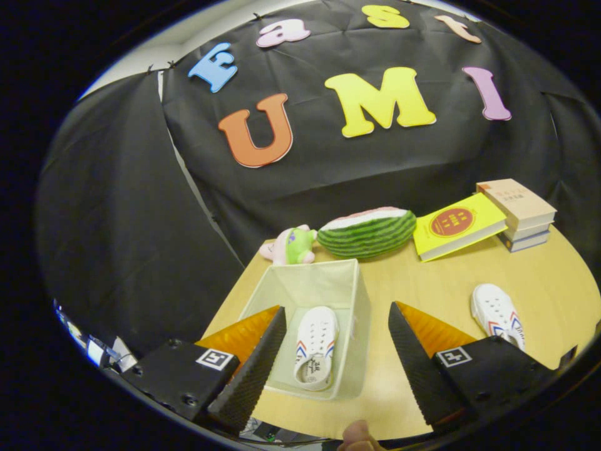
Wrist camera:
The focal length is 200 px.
farthest of the box near column 280, row 291 and the spot at column 198, row 220 - the spot at column 198, row 220
straight-line distance the box near column 280, row 291 to the spot at column 204, row 238 - 685 millimetres
sensor-to-spot at column 448, row 343 distance - 68 millimetres
camera range to the spot at column 389, row 128 - 573 millimetres
